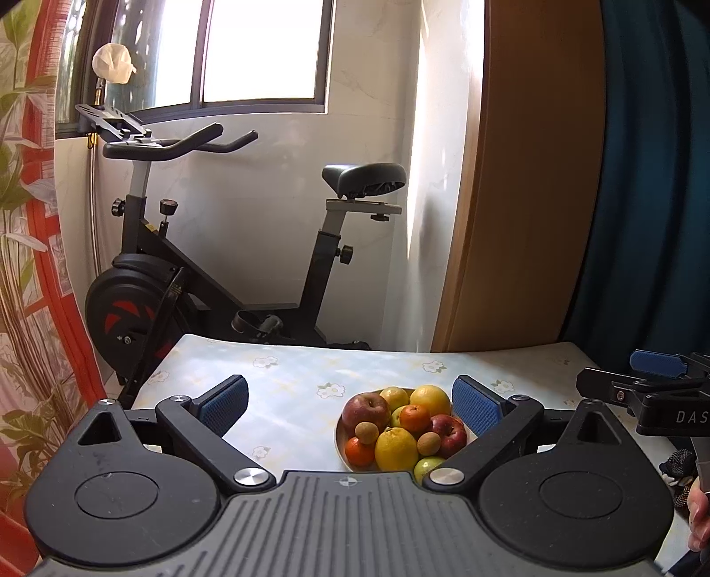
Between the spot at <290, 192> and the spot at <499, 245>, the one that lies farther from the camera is the spot at <290, 192>.
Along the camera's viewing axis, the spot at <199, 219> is 108.2 cm out.
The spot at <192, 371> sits 52.7 cm from the camera.
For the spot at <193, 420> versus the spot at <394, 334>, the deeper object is the spot at <394, 334>.
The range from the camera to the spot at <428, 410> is 38.5 cm.
